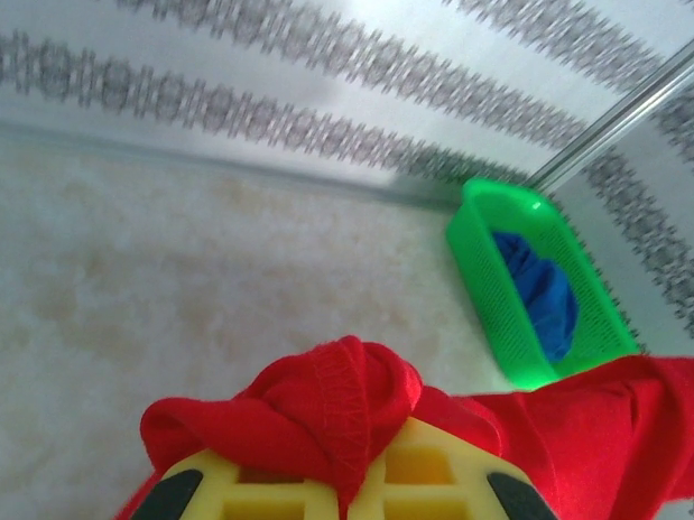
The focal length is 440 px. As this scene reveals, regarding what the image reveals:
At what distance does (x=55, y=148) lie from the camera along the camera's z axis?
503 millimetres

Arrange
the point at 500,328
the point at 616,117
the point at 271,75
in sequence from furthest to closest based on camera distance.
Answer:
the point at 616,117, the point at 500,328, the point at 271,75

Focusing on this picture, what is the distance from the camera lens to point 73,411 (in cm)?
37.4

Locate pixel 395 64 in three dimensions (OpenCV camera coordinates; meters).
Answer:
(0.063, -0.257, 0.581)

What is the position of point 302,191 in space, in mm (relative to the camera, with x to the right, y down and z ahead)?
(-68, -105, 671)

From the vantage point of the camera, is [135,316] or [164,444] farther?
[135,316]

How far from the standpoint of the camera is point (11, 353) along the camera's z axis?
375 mm

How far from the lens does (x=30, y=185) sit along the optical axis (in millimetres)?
464

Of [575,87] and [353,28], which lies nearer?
[353,28]

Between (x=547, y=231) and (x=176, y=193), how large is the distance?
66.9 cm

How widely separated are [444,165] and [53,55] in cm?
58.9

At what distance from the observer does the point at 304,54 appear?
53.4 cm

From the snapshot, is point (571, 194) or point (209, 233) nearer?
point (209, 233)

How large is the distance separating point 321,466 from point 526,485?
29mm

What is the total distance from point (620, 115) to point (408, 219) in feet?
1.324

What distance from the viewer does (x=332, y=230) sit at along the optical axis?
659 mm

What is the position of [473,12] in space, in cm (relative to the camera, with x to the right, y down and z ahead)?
(15.7, -30.6, 54.6)

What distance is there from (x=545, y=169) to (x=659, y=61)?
0.795 ft

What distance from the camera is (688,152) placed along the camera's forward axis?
27.16 inches

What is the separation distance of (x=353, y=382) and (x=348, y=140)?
0.636m

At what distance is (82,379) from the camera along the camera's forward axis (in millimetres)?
392

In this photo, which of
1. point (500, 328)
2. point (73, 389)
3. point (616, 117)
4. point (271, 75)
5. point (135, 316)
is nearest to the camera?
point (73, 389)

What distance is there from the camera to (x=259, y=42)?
50.7 centimetres
